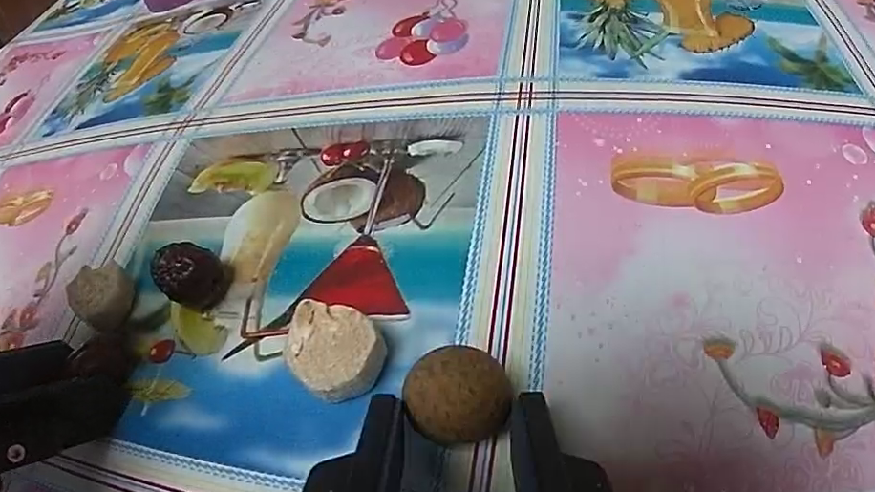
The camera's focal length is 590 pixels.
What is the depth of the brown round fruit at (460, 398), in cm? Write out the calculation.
Physical size ~ 2.2 cm
Edges: (437, 348), (480, 442)
Size in the image = sqrt((480 - 437)**2 + (442 - 348)**2) = 103 px
Distance from the camera = focal length * physical size / size in the image = 590 * 2.2 / 103 = 12.6 cm
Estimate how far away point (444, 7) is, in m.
0.26
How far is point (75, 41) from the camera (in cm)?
35.6
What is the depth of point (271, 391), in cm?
14.6
